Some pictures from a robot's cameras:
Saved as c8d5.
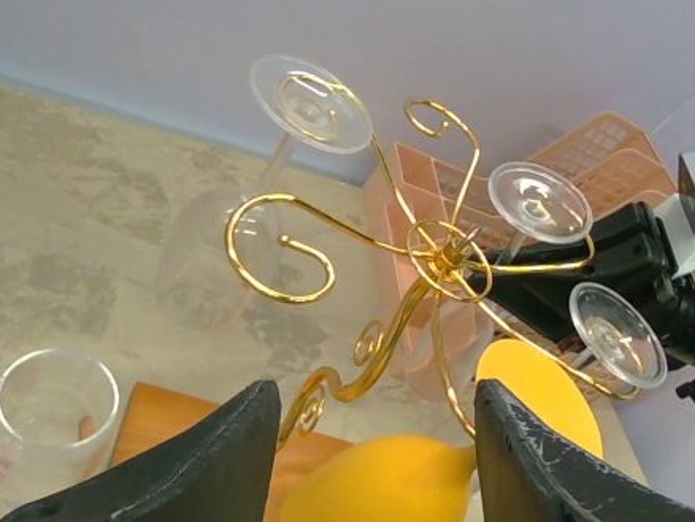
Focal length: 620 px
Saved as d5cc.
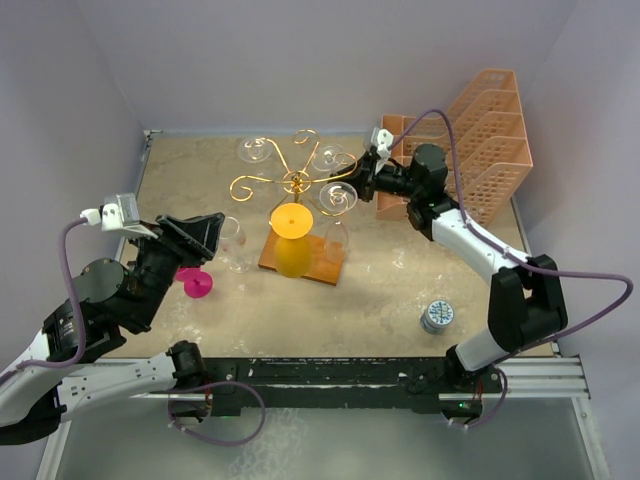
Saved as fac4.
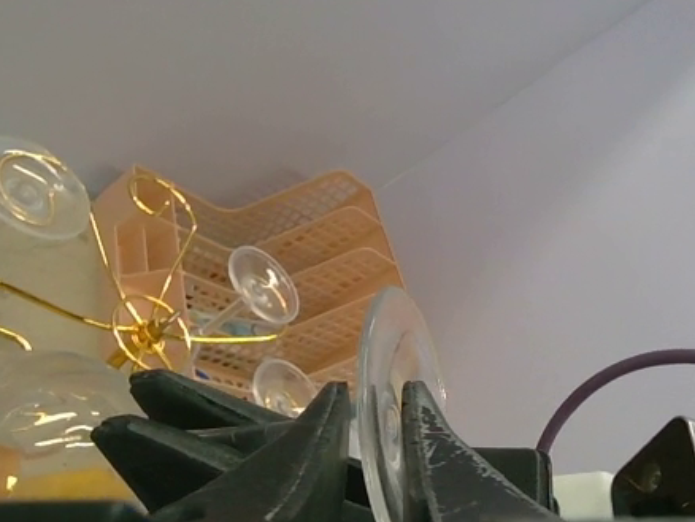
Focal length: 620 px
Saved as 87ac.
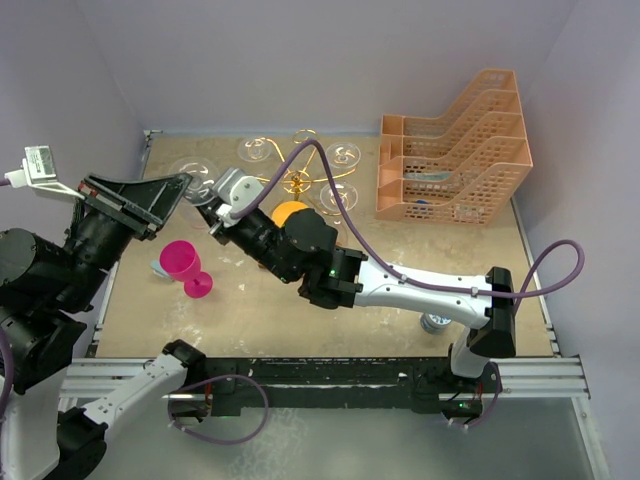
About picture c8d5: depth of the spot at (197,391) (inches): 22.8
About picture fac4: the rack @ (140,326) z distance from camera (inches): 15.8
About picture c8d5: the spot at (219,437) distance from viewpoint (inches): 4.1
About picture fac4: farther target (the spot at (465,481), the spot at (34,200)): spot at (34,200)
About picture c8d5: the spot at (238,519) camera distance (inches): 4.3
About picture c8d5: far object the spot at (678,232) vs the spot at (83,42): spot at (83,42)
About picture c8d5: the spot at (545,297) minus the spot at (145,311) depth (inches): -7.4
